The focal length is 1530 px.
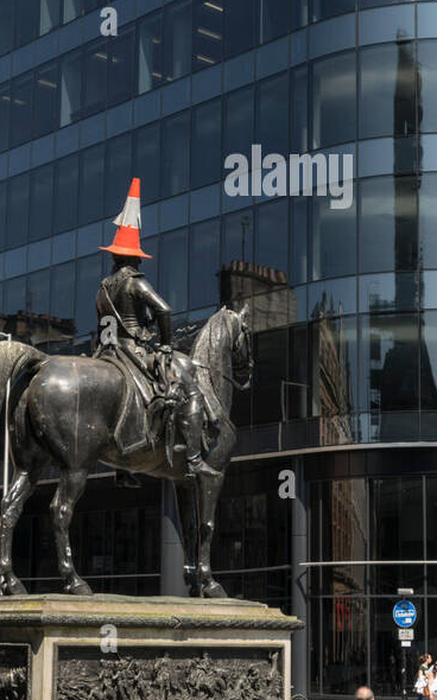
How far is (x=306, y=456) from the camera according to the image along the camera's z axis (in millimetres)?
43476

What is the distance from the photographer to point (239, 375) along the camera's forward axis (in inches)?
659

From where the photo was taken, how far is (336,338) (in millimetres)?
42277

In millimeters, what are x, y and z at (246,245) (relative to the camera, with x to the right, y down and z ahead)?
(820, -3097, 44998)

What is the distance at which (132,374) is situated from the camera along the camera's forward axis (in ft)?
51.1

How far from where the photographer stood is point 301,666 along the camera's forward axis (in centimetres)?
4206

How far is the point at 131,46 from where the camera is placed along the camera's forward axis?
50.8 meters

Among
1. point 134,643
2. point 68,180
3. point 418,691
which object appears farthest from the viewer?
point 68,180

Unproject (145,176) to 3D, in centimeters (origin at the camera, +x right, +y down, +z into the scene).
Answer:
(-237, -564, 4947)

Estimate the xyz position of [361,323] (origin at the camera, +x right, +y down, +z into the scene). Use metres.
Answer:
(3.92, -0.73, 41.81)

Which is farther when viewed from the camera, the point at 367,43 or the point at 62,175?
the point at 62,175

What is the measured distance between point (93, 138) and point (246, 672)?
3801 centimetres

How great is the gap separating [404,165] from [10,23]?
21.2 metres

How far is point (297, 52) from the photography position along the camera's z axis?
145 ft

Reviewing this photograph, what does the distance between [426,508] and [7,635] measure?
2802cm

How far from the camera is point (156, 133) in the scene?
49158mm

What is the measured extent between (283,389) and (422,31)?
10915mm

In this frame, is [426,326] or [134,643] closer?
[134,643]

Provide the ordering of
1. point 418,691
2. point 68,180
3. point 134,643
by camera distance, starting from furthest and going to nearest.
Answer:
point 68,180, point 418,691, point 134,643

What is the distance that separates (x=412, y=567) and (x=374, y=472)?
273cm

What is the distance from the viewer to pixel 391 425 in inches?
1631

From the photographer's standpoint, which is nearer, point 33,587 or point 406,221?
point 406,221

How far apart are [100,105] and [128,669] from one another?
3912 cm
